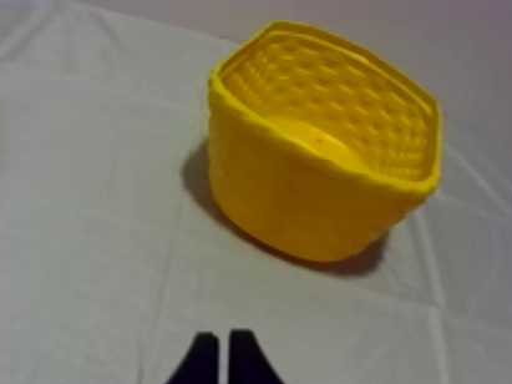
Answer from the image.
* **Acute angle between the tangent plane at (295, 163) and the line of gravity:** 6 degrees
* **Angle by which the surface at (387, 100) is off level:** 85 degrees
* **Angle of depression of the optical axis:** 39 degrees
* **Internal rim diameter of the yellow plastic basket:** 21 cm
